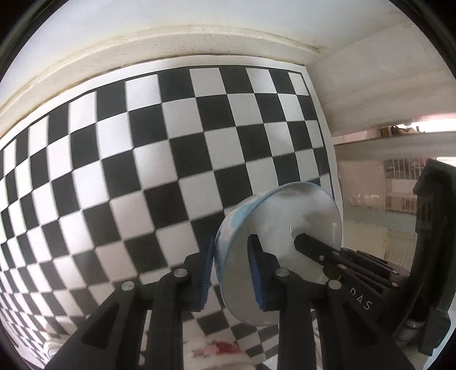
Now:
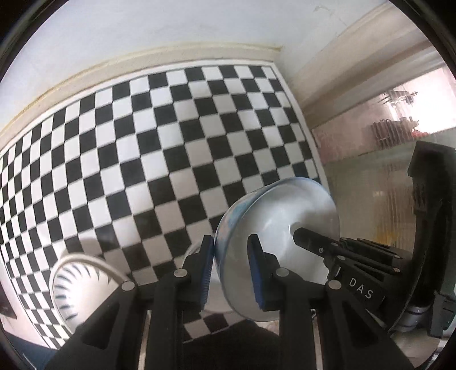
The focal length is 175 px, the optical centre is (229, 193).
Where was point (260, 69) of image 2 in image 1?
[287, 74]
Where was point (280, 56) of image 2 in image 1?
[316, 59]
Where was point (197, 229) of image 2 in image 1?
hidden
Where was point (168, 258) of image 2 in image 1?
hidden
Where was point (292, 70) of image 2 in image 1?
[327, 80]
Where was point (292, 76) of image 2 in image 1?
[326, 87]
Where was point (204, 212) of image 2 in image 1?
hidden
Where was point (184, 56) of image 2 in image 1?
[180, 47]
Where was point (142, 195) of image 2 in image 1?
[123, 268]
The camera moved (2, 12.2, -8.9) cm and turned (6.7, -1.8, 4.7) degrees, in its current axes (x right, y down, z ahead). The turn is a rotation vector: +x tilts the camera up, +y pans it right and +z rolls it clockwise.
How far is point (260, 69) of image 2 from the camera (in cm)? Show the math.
In image 1: (287, 74)
Lens distortion: too large to triangulate
Depth by eye ≈ 36.7 cm
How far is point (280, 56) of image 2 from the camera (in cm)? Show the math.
In image 1: (316, 59)
Lens distortion: too large to triangulate
Depth by eye ≈ 35.4 cm
